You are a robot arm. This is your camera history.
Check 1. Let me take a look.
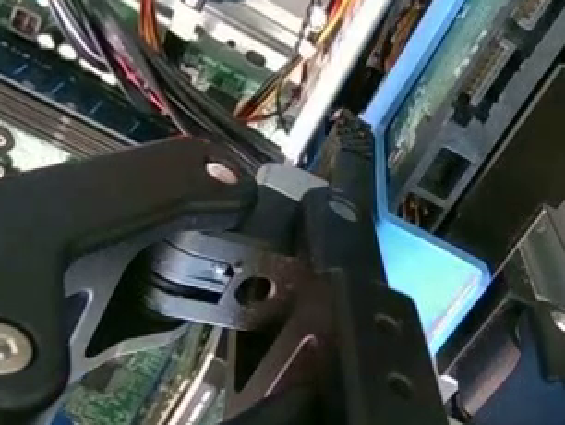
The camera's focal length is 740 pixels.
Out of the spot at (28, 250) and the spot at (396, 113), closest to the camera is the spot at (28, 250).
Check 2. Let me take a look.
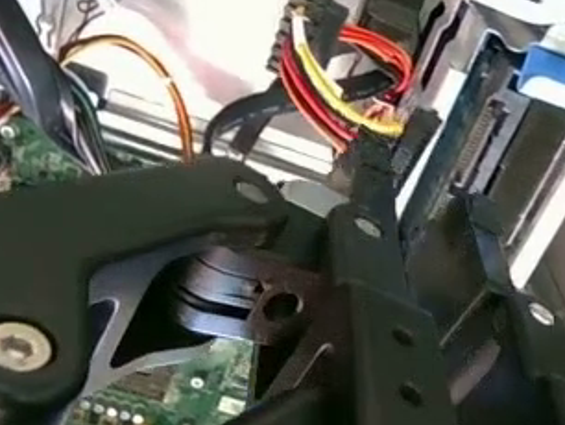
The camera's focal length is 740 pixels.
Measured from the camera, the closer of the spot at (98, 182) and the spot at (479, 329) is the spot at (98, 182).
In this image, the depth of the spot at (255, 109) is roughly 21.6 cm.
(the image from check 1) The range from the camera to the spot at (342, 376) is 7.8 cm.
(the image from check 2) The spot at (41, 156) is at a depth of 34.6 cm.
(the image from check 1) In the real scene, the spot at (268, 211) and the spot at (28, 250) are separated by 4.2 cm, point to point.
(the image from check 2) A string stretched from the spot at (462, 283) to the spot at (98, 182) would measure 6.9 cm.
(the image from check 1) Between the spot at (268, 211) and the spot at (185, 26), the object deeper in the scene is the spot at (185, 26).
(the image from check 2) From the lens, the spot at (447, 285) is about 13.9 cm away.
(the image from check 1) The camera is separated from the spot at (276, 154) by 25.4 cm.
